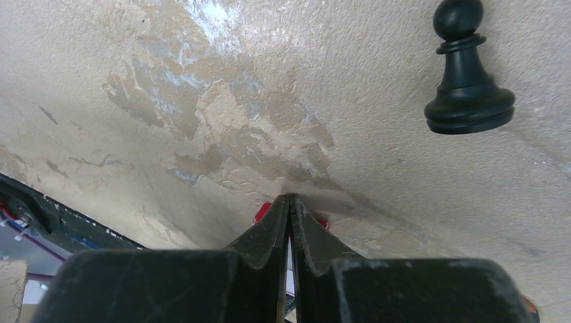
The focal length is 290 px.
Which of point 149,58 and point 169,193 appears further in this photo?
point 169,193

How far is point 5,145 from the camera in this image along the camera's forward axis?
26.8cm

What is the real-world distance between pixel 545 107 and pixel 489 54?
0.073 ft

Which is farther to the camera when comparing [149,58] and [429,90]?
[149,58]

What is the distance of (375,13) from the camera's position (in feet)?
0.274

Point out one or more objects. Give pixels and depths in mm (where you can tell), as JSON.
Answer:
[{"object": "black pawn", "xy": [468, 74], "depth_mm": 73}, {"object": "box", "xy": [264, 212]}]

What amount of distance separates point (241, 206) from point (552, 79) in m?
0.147

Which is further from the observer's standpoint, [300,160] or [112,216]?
[112,216]

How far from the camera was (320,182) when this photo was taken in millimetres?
135

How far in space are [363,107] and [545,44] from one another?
0.164 ft

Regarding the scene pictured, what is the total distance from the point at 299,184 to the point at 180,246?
15.9 cm

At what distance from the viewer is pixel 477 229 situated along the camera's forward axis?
0.116m

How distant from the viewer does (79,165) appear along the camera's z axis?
0.230 metres

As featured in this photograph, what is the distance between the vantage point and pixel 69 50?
147mm

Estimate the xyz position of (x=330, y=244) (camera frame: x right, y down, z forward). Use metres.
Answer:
(0.011, 0.023, 0.085)

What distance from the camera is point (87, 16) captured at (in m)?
0.128

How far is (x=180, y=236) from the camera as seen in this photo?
0.237 metres

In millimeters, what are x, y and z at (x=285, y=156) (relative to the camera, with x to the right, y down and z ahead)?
(-3, -4, 134)
